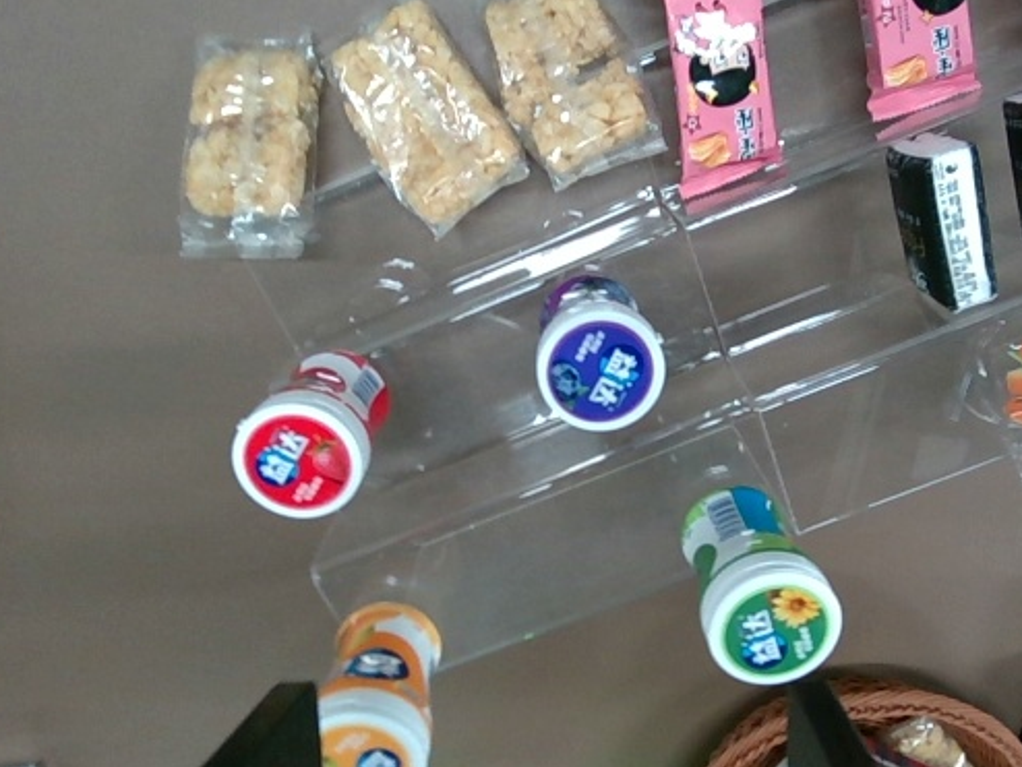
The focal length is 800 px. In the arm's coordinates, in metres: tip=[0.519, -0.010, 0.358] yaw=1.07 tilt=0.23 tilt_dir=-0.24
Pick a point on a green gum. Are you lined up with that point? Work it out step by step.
Green gum: pixel (768, 606)
Spot straight below the gripper: (560, 381)
Offset right in the image ~ 0.078 m
Offset up in the image ~ -0.077 m
Image right, in the arm's axes = (cos(yaw), sin(yaw)) = (cos(1.07), sin(1.07)) = (0.480, 0.877)
Image up, in the arm's axes = (-sin(yaw), cos(yaw)) = (-0.877, 0.480)
Move = offset right * image right + offset up * image up = 0.078 * (0.480, 0.877) + (-0.077) * (-0.877, 0.480) = (0.105, 0.031) m
New position = tip + move = (0.519, -0.010) + (0.105, 0.031) = (0.624, 0.021) m
Distance to move = sqrt(0.105**2 + 0.031**2) = 0.109 m
Lined up (within 0.02 m)? 0.109 >= 0.02, so no
